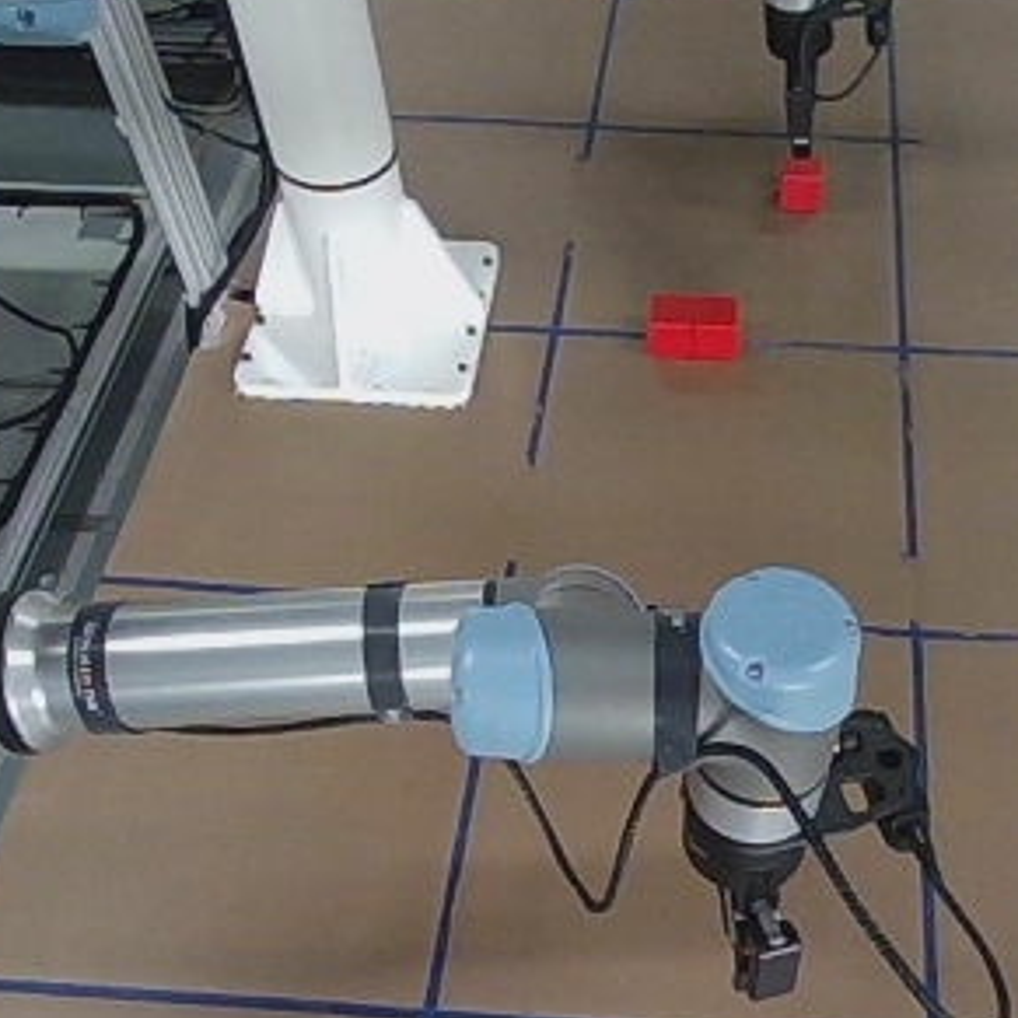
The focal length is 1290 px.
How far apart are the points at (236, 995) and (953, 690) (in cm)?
67.5
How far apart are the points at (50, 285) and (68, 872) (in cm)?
194.4
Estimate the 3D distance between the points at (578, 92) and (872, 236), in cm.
49.2
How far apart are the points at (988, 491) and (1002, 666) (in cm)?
22.2
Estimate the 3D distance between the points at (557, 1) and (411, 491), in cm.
95.8
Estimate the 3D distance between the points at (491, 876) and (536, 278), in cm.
77.3
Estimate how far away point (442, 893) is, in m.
1.08
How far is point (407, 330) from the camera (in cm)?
142.9
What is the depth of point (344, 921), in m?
1.07
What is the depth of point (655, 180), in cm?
164.7
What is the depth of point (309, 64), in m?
1.17
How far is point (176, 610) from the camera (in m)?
0.74
